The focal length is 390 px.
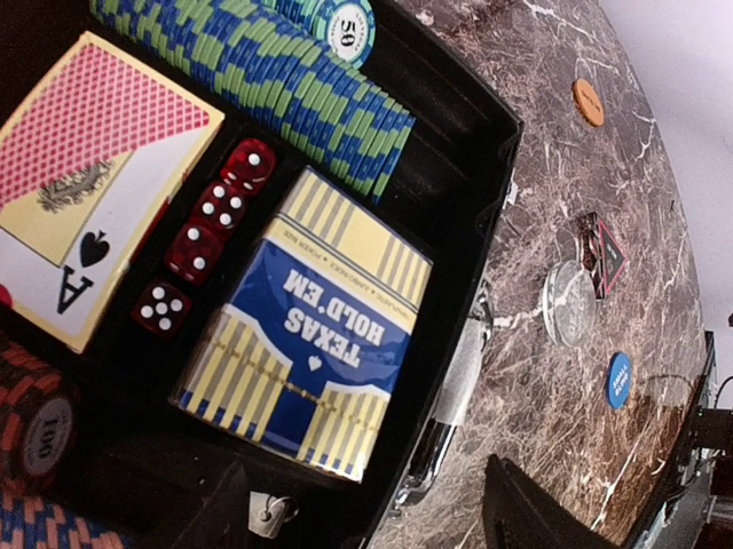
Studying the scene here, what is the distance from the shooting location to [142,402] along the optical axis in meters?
0.107

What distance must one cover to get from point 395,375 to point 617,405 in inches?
10.53

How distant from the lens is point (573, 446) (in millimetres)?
244

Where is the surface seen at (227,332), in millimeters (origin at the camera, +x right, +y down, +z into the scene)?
(-37, 16, 109)

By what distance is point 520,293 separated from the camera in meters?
0.222

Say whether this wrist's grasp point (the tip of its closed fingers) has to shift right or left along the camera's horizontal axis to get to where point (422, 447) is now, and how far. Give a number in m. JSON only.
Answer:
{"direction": "right", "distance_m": 0.028}

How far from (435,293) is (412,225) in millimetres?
33

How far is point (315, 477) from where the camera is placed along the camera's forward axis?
128mm

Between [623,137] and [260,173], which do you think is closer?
[260,173]

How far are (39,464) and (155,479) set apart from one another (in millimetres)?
40

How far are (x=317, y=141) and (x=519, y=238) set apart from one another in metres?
0.151

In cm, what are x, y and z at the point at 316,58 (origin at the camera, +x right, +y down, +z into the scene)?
(-1.4, -7.4, 12.0)

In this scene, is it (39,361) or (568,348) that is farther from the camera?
(568,348)

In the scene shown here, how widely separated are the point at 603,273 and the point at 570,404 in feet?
0.334

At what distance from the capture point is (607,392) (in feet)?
0.887

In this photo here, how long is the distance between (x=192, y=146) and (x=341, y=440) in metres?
0.107

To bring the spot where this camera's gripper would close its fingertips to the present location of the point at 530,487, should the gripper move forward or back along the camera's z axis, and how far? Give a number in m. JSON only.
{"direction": "back", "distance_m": 0.020}

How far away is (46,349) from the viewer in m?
0.089

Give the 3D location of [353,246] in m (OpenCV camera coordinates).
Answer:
(-0.001, -0.010, 0.139)

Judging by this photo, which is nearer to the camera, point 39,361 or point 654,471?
point 39,361

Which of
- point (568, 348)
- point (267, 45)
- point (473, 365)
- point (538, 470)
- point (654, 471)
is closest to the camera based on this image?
point (267, 45)

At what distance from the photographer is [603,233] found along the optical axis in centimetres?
26.8

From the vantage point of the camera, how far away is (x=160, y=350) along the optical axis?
114 millimetres

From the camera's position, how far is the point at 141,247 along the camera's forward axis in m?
0.114

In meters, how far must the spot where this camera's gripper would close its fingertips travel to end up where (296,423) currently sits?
0.032

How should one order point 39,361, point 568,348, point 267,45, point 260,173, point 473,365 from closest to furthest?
point 39,361
point 267,45
point 260,173
point 473,365
point 568,348

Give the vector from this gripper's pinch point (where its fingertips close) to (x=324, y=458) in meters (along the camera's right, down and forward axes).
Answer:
(-0.013, 0.004, 0.024)
